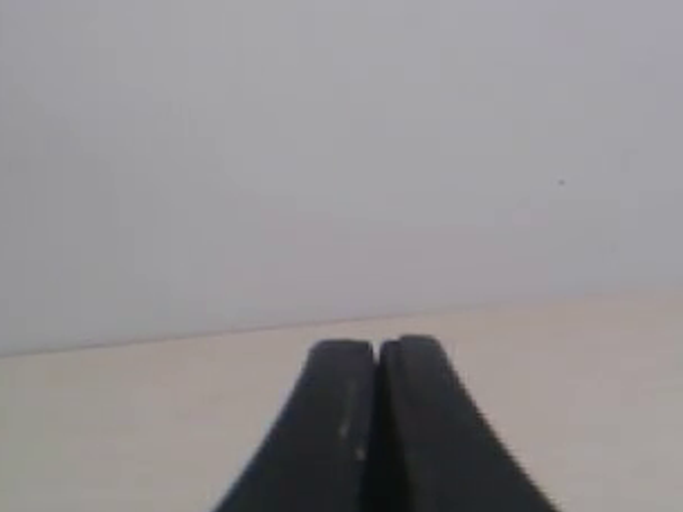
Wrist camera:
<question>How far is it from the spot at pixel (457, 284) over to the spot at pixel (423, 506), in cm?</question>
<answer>64.0 cm</answer>
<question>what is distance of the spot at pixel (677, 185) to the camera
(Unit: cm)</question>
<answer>69.0 cm</answer>
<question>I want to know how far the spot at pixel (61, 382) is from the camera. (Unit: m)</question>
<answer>0.704 m</answer>
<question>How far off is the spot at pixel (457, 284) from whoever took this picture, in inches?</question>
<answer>28.4 in</answer>
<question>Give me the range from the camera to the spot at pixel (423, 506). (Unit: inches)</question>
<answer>3.4 in</answer>
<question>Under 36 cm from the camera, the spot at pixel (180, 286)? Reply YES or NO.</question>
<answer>NO</answer>
